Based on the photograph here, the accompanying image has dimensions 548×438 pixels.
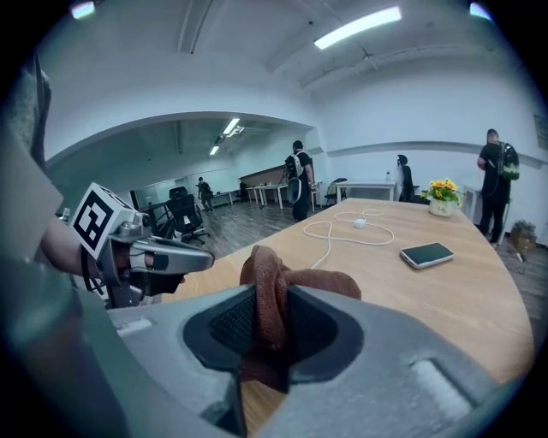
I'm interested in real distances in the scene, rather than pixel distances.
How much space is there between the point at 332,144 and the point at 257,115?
6.052ft

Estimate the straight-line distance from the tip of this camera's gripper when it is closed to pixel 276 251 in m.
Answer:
0.295

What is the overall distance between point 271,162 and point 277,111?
253.7 cm

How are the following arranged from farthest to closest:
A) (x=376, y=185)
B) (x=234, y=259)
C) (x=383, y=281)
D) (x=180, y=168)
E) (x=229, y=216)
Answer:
(x=180, y=168), (x=229, y=216), (x=376, y=185), (x=234, y=259), (x=383, y=281)

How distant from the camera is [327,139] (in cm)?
268.0

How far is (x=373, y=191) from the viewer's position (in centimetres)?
236.4

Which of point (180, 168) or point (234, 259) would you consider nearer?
point (234, 259)

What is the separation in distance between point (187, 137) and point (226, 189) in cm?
297.9

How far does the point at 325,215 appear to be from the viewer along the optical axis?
2.129 ft

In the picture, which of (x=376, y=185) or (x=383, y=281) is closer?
(x=383, y=281)

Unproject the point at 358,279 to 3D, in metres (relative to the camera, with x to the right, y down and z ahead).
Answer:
(0.173, 0.124, 0.230)

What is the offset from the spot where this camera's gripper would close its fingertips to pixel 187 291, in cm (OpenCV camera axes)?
(-21.3, 12.5, 15.7)

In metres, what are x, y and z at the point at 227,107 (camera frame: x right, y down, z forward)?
(-0.707, -1.651, 1.470)

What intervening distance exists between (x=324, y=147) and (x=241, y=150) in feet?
14.115

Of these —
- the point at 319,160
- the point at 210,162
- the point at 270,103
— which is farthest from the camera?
the point at 210,162

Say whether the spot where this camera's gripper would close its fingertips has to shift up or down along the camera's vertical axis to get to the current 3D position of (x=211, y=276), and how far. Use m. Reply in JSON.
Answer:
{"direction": "down", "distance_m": 0.101}

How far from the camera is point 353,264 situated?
27.5cm

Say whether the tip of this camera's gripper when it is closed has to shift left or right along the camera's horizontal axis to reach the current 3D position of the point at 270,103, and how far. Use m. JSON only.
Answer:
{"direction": "left", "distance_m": 0.094}

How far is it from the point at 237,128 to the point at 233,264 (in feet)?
14.263

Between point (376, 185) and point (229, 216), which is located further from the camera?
point (229, 216)

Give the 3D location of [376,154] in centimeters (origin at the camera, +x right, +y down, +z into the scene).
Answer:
(205.6, -134.9, 208.9)

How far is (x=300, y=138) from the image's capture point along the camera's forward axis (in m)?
3.308

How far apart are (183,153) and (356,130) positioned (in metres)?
6.538

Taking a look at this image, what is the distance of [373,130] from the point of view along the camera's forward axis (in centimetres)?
187.6

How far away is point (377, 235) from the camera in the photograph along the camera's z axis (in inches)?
14.46

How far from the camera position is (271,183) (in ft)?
15.758

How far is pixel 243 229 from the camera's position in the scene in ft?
9.167
